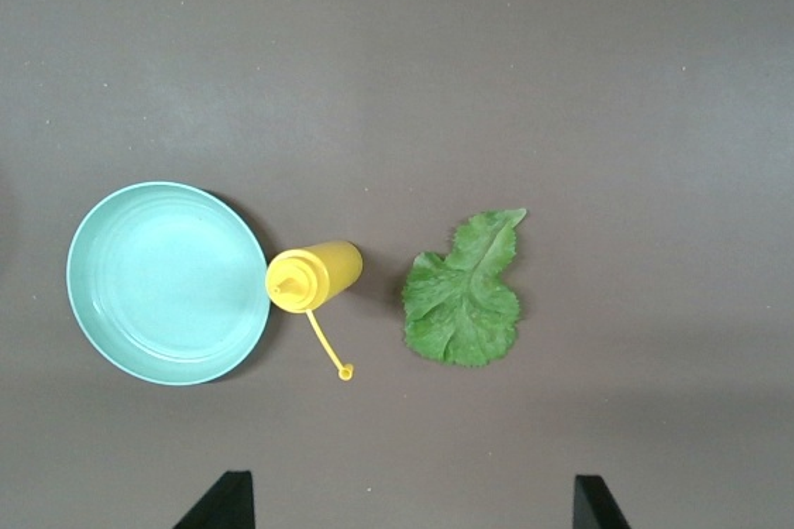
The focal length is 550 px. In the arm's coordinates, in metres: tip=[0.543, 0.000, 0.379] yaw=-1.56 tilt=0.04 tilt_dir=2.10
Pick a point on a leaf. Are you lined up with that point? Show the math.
Leaf: pixel (461, 311)
Going straight down, the gripper lands at: (451, 299)
Gap right in the picture ≈ 0.010 m
Gap up in the picture ≈ -0.012 m
Picture right, in the arm's axes = (cos(yaw), sin(yaw)) = (cos(-1.56), sin(-1.56)) = (0.011, -1.000)
Picture up, in the arm's axes = (-sin(yaw), cos(yaw)) = (1.000, 0.011)
Move = gap right × picture right + gap up × picture up = 0.010 × (0.011, -1.000) + (-0.012) × (1.000, 0.011) = (-0.012, -0.010) m
New position = tip + move = (0.543, 0.000) + (-0.012, -0.010) = (0.531, -0.010) m
Length of the move = √((-0.012)² + (-0.010)²) = 0.016 m
Lined up (within 0.02 m)? 0.016 < 0.02, so yes
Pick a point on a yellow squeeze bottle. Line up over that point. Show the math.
Yellow squeeze bottle: pixel (308, 275)
Going straight down, the gripper lands at: (451, 299)
Gap right in the picture ≈ -0.098 m
Gap up in the picture ≈ 0.039 m
Picture right, in the arm's axes = (cos(yaw), sin(yaw)) = (cos(-1.56), sin(-1.56)) = (0.011, -1.000)
Picture up, in the arm's axes = (-sin(yaw), cos(yaw)) = (1.000, 0.011)
Move = gap right × picture right + gap up × picture up = -0.098 × (0.011, -1.000) + 0.039 × (1.000, 0.011) = (0.038, 0.098) m
New position = tip + move = (0.543, 0.000) + (0.038, 0.098) = (0.581, 0.098) m
Length of the move = √(0.038² + 0.098²) = 0.105 m
Lined up already (within 0.02 m)? 0.105 ≥ 0.02, so no
